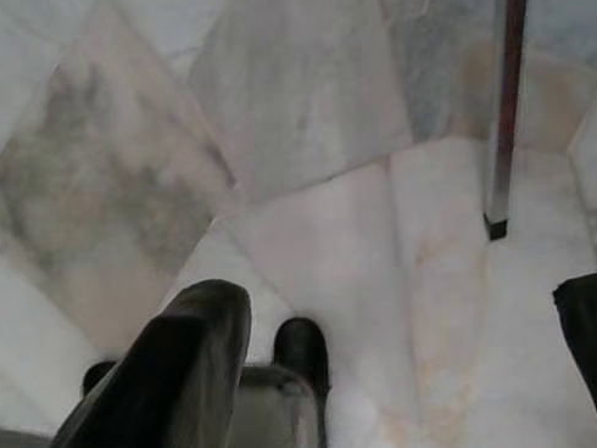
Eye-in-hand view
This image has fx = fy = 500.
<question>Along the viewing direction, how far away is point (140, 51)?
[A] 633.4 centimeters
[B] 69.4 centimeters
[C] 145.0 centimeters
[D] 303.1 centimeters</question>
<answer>[B] 69.4 centimeters</answer>
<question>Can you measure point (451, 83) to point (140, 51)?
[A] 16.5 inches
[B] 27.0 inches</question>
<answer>[A] 16.5 inches</answer>
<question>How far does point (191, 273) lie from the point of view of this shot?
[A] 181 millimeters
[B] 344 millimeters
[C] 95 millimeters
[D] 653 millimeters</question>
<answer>[D] 653 millimeters</answer>
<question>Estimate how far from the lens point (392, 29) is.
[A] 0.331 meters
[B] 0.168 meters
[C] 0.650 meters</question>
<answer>[C] 0.650 meters</answer>
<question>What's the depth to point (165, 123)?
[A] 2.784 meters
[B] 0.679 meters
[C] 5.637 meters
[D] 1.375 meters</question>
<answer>[B] 0.679 meters</answer>
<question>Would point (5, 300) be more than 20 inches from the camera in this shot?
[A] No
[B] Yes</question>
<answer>[B] Yes</answer>
